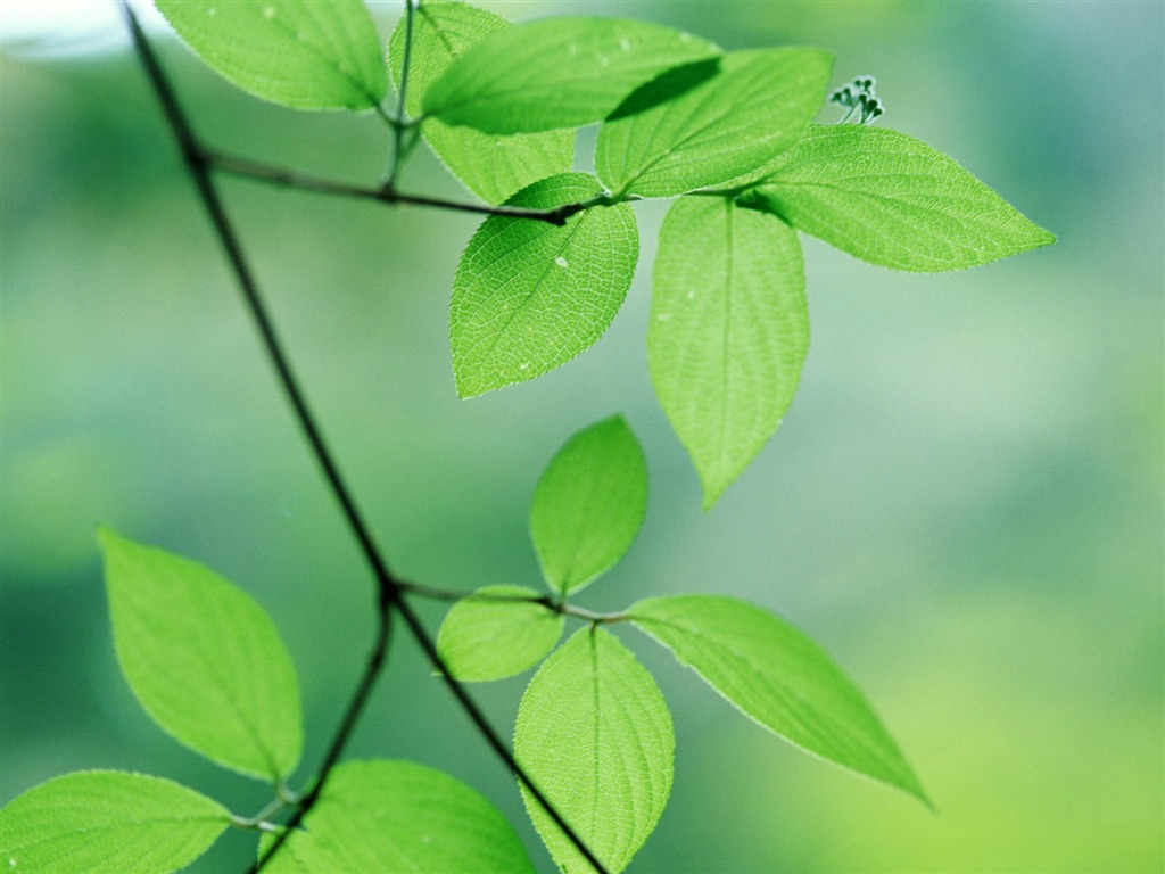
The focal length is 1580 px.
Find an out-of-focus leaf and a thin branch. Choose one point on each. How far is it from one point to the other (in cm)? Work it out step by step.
Out-of-focus leaf: pixel (556, 73), depth ≈ 33.7 cm
Thin branch: pixel (376, 194), depth ≈ 33.3 cm
Difference across the image ≈ 4.6 cm
Depth difference = 33.7 - 33.3 = 0.4 cm
Straight-line distance = √(difference across the image² + depth difference²) = √(4.6² + 0.4²) = 4.6 cm
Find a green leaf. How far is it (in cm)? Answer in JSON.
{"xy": [725, 332], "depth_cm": 36.8}
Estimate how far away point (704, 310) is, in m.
0.37
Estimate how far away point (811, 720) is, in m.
0.33
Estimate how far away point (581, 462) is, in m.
0.38
